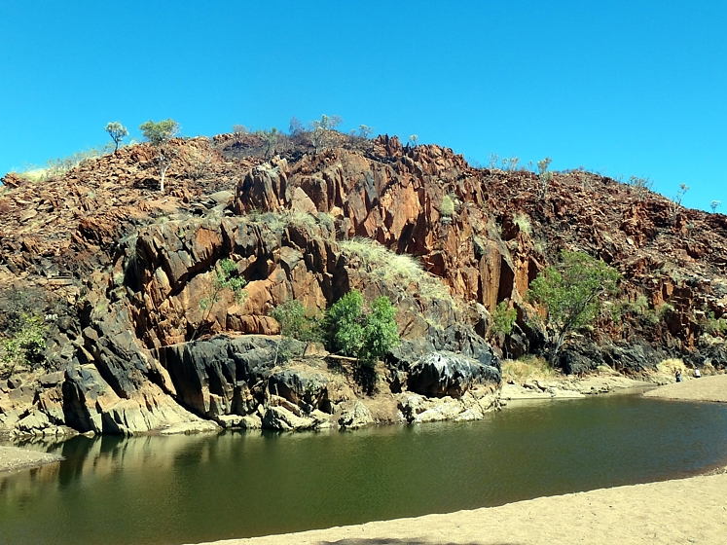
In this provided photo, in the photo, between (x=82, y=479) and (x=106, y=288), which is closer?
(x=82, y=479)

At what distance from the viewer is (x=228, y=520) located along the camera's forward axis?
55.0ft

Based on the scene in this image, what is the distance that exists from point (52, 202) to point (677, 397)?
219ft

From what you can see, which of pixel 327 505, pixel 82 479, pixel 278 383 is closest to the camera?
pixel 327 505

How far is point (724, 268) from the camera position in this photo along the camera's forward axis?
70.4 metres

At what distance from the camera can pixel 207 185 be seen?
64330 millimetres

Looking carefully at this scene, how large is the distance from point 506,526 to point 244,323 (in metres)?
28.6

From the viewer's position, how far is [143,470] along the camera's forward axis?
2364 cm

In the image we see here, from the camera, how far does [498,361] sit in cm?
4403

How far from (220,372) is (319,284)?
35.4 feet

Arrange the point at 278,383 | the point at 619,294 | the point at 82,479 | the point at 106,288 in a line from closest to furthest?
1. the point at 82,479
2. the point at 278,383
3. the point at 106,288
4. the point at 619,294

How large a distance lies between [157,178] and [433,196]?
35.1 meters

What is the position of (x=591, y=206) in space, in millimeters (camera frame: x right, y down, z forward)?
(35430, -10223, 77652)

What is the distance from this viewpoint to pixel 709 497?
582 inches

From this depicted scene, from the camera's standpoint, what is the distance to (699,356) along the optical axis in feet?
192

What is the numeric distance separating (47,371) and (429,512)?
31595mm

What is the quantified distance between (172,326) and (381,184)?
92.3 feet

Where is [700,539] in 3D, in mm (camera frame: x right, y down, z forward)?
(7894, 6260, 11633)

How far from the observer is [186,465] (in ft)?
80.0

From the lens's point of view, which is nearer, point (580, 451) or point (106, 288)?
point (580, 451)

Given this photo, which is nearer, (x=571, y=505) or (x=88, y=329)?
(x=571, y=505)

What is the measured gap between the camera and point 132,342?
3635 centimetres

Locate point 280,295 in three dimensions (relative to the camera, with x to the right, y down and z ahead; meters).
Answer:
(-6.52, 1.80, 40.20)
